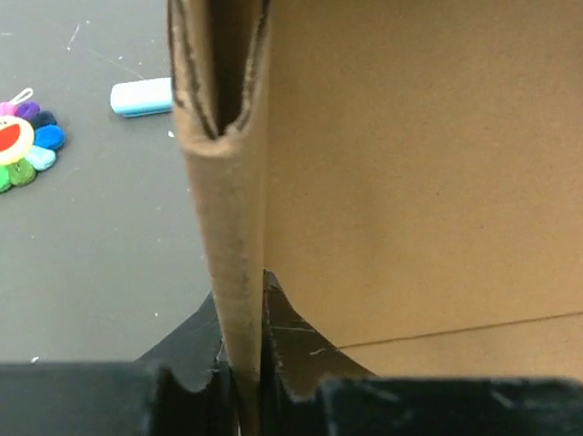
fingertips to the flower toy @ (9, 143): 228 millimeters
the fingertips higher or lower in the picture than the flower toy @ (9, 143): lower
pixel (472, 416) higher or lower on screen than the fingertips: lower
